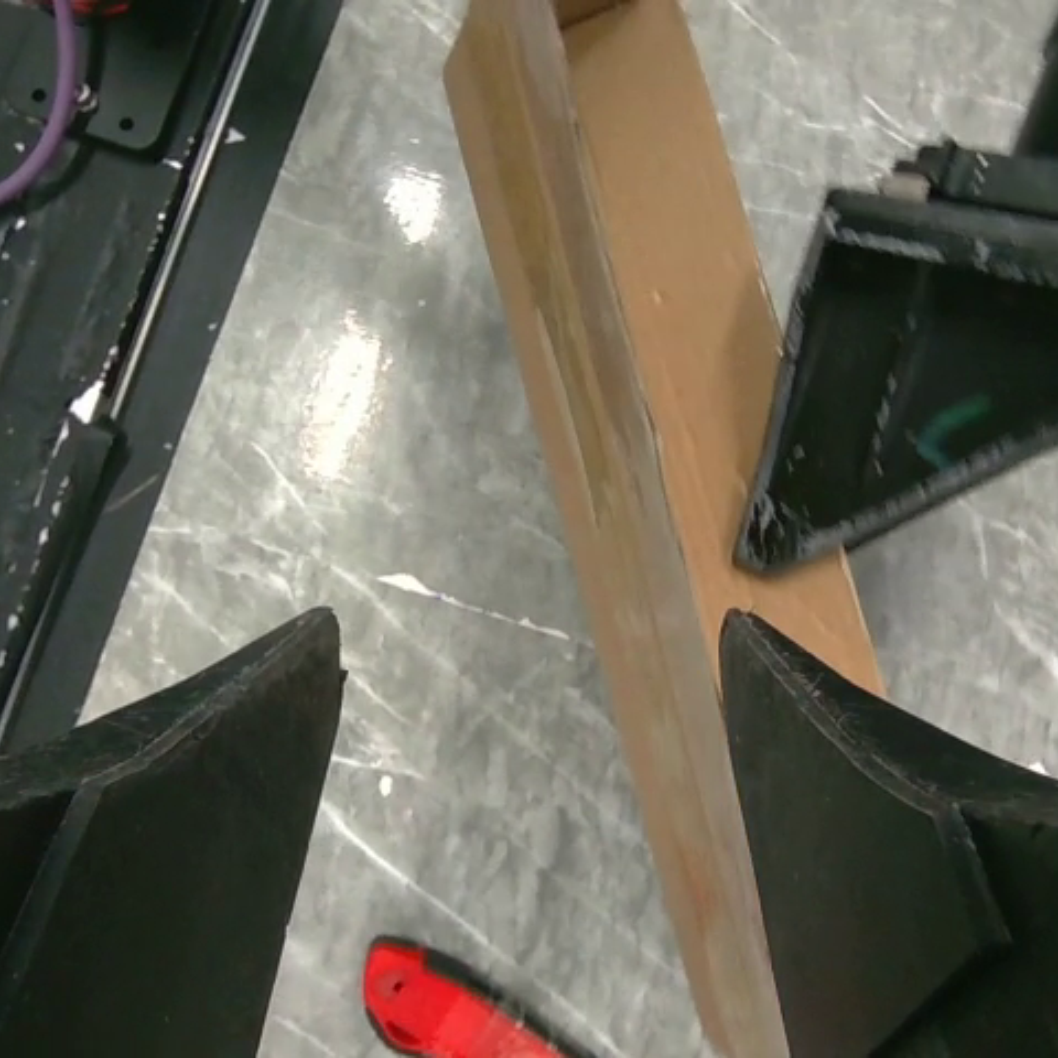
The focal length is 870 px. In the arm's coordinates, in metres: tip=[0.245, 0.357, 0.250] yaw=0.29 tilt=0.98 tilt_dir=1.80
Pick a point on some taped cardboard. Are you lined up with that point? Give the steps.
Taped cardboard: at (666, 285)
Spot straight below the gripper: (505, 618)
Offset right in the picture ≈ 0.036 m
Offset up in the picture ≈ 0.083 m
Picture right, in the arm's axes = (cos(yaw), sin(yaw)) = (cos(0.29), sin(0.29)) = (0.958, 0.286)
Picture up, in the arm's axes = (-sin(yaw), cos(yaw)) = (-0.286, 0.958)
Move = offset right × picture right + offset up × picture up = 0.036 × (0.958, 0.286) + 0.083 × (-0.286, 0.958) = (0.011, 0.090) m
Target = tip + move = (0.245, 0.357) + (0.011, 0.090) = (0.256, 0.447) m
Distance to move = √(0.011² + 0.090²) = 0.091 m
Lined up (within 0.02 m)? 0.091 ≥ 0.02, so no
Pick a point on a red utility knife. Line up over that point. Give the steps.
Red utility knife: at (433, 1008)
Spot straight below the gripper: (505, 618)
Offset right in the picture ≈ -0.028 m
Offset up in the picture ≈ -0.157 m
Picture right, in the arm's axes = (cos(yaw), sin(yaw)) = (cos(0.29), sin(0.29)) = (0.958, 0.286)
Picture up, in the arm's axes = (-sin(yaw), cos(yaw)) = (-0.286, 0.958)
Move = offset right × picture right + offset up × picture up = -0.028 × (0.958, 0.286) + (-0.157) × (-0.286, 0.958) = (0.018, -0.158) m
Target = tip + move = (0.245, 0.357) + (0.018, -0.158) = (0.263, 0.199) m
Distance to move = √(0.018² + (-0.158)²) = 0.159 m
Lined up before moving (within 0.02 m)? 0.159 ≥ 0.02, so no
